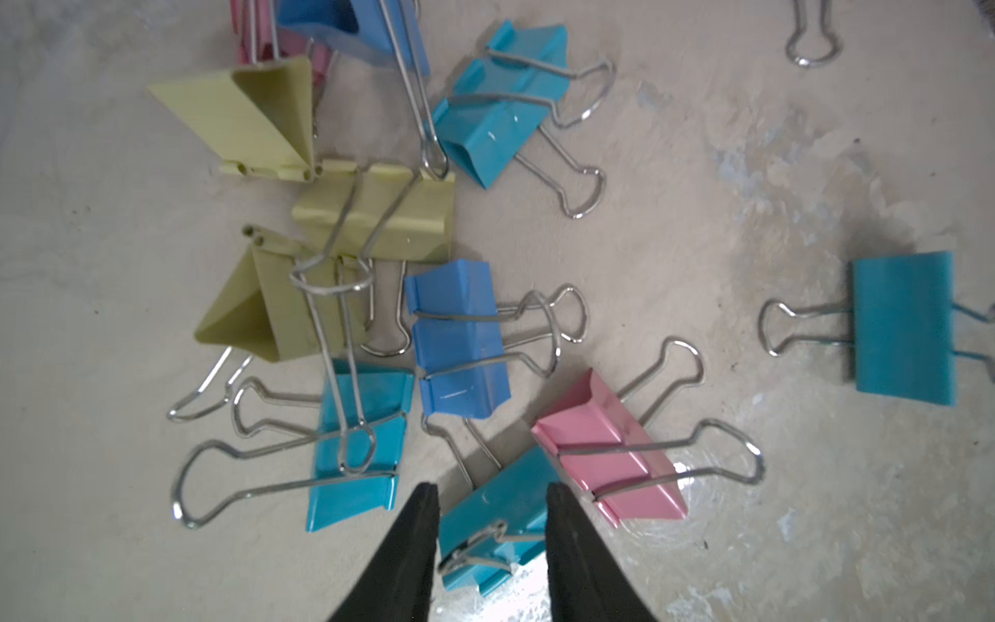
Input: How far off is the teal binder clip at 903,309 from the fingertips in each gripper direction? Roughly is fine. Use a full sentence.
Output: My fingers reach the teal binder clip at 903,309 once I move 15cm to the right, 3cm up and 6cm forward.
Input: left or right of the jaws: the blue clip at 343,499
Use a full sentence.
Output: Relative to the end effector, the blue clip at 343,499 falls on the left.
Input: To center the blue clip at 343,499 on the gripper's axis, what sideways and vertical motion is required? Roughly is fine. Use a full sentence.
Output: In the end effector's frame, pointing the fingers straight at the blue clip at 343,499 calls for a shift of 5cm to the left and 3cm down.
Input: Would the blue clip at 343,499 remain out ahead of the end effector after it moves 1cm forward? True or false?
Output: true
